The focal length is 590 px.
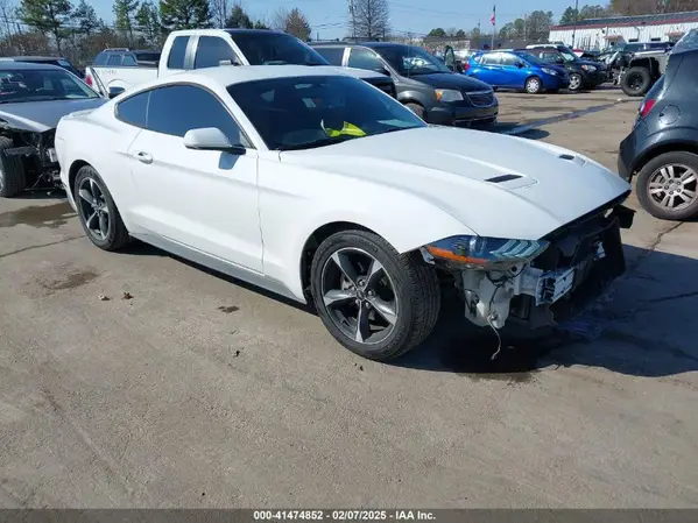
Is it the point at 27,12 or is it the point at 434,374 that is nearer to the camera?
the point at 434,374

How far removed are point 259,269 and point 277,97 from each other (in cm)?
122

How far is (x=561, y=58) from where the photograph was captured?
24587mm

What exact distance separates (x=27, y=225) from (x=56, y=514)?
4893 millimetres

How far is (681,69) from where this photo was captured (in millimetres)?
5703

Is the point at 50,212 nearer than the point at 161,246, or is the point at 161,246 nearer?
the point at 161,246

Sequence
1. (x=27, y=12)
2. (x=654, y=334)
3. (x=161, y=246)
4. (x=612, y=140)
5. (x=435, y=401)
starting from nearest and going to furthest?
(x=435, y=401) → (x=654, y=334) → (x=161, y=246) → (x=612, y=140) → (x=27, y=12)

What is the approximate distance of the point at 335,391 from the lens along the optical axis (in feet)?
10.4

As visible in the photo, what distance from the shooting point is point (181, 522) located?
2.34 m

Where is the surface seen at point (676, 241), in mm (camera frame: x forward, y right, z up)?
(5292, 2949, 178)

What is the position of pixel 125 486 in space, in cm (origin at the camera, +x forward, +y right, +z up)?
(253, -97, -97)

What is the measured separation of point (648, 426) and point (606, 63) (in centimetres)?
2862

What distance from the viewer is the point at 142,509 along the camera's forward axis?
2.41m

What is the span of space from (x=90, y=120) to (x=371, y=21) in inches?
2291

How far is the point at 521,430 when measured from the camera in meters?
2.82

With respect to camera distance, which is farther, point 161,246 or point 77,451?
point 161,246

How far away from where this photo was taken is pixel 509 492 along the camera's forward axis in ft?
8.02

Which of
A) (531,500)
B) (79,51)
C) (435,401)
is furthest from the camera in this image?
(79,51)

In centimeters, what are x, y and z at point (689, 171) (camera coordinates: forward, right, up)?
(569, 329, 87)

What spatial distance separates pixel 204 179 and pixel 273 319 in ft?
3.44

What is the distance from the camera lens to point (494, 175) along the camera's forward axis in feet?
10.7

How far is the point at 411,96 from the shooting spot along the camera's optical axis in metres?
10.7

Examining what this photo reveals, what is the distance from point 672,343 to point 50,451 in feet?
11.4
